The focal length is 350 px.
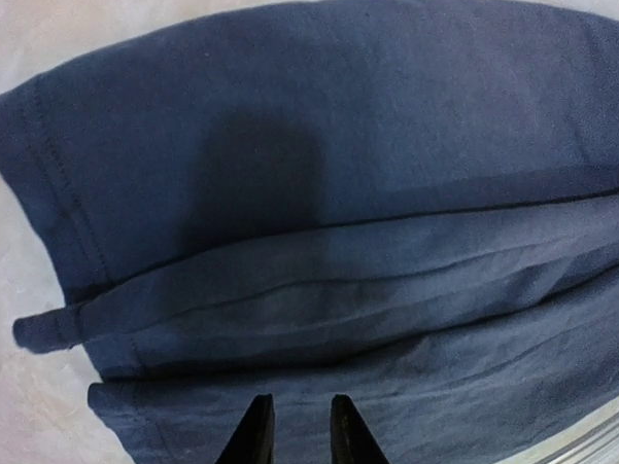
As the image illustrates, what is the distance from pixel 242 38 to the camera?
9.9cm

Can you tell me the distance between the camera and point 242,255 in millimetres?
117

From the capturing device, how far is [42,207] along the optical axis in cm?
10.4

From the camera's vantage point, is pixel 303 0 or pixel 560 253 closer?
pixel 303 0

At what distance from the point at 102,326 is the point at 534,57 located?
199 millimetres

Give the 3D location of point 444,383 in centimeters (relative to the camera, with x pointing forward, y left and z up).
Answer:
(13.6, -5.9, -6.6)

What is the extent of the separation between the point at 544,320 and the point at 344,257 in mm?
109

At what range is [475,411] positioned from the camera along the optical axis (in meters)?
0.156

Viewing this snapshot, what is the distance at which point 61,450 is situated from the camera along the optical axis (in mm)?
146

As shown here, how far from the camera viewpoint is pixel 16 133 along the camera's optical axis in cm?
9.1

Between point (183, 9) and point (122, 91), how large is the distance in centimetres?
3.4

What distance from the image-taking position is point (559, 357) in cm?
15.5

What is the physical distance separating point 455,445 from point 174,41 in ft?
0.762

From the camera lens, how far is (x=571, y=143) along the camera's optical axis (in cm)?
12.2

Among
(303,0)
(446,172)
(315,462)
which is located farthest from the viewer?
(315,462)

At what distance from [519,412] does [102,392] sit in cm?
21.9

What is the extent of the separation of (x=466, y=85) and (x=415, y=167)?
0.037 meters

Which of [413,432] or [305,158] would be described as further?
[413,432]

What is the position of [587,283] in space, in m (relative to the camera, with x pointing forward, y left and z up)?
(0.141, -0.145, -0.027)

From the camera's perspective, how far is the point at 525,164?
122mm

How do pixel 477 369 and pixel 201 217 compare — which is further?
pixel 477 369

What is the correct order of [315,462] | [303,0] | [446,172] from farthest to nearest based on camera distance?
[315,462], [446,172], [303,0]

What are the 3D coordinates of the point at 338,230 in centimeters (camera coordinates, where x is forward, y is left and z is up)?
(12.0, -1.0, 0.0)
